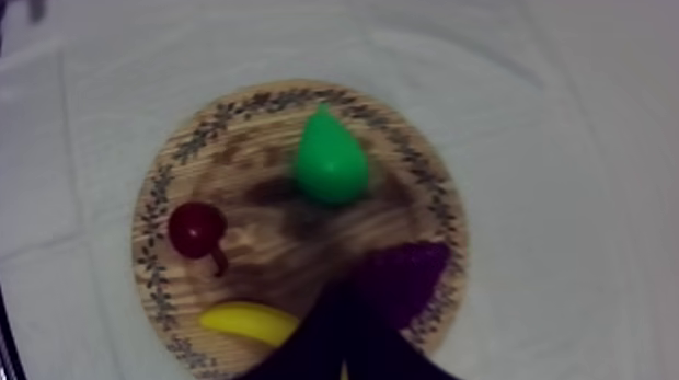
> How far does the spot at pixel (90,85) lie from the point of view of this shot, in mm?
about 379 millimetres
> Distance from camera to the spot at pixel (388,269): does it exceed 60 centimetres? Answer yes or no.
no
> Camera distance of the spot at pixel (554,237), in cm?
about 40.7 centimetres
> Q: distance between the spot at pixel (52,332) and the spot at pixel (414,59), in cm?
about 46.2 centimetres
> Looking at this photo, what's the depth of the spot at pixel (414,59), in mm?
about 428 millimetres
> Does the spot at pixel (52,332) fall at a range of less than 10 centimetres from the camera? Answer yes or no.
no
